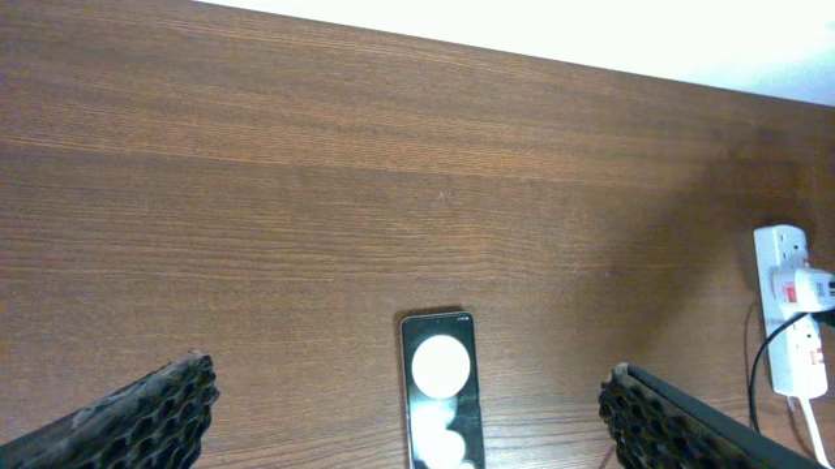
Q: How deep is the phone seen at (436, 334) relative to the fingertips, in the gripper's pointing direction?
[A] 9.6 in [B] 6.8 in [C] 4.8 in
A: A
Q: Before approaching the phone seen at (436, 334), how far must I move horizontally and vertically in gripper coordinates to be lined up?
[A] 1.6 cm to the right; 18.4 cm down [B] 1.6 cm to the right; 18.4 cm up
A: A
